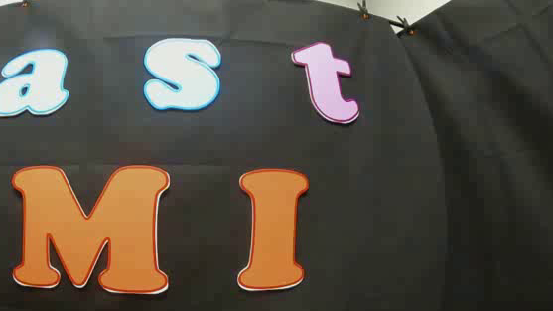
Which one is more distant from the lens: pixel (3, 74) or pixel (28, 233)? Reply in plain English.
Looking at pixel (3, 74) and pixel (28, 233), the one further back is pixel (3, 74).
Estimate depth: pixel (26, 105). Reply in plain English.
Relative to the camera, pixel (26, 105) sits at a depth of 58.1 centimetres.
how far away is pixel (133, 304) from the camera in this shot
Reply in plain English.
The range from the camera to pixel (133, 304) is 53.3 centimetres.
depth from camera for pixel (96, 239)
Reply in plain English.
The depth of pixel (96, 239) is 54.6 centimetres.
